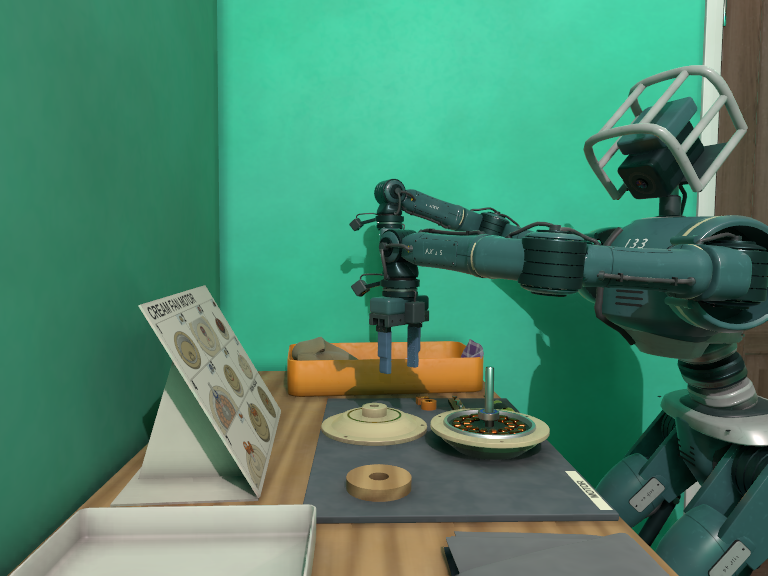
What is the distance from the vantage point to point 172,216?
3.855 feet

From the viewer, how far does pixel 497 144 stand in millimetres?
1611

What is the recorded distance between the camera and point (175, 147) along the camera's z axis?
1193 millimetres

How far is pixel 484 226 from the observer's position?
147.4 cm

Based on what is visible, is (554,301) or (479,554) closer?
(479,554)

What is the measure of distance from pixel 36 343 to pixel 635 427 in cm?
156.4

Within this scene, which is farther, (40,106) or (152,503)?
(152,503)

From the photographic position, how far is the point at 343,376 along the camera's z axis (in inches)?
52.37

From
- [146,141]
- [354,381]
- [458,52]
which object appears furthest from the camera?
[458,52]

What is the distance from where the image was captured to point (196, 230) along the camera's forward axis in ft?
4.446

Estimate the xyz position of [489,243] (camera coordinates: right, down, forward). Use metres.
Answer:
(0.151, -0.064, 0.825)

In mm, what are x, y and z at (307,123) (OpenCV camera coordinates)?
(-210, -451, 1580)

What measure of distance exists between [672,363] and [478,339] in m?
0.577

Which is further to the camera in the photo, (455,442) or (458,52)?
(458,52)

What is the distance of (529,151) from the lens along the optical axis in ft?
5.305

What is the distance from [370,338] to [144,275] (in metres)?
0.739

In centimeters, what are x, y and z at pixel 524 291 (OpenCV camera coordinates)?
(40.0, 1.0, 164.2)

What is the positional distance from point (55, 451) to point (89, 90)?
0.487m

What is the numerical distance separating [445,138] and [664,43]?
0.673 m

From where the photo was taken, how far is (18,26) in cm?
63.3

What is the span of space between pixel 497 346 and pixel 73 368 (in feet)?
3.784

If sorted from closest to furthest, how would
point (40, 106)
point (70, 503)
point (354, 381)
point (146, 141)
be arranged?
point (40, 106), point (70, 503), point (146, 141), point (354, 381)

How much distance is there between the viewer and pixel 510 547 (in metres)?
0.615
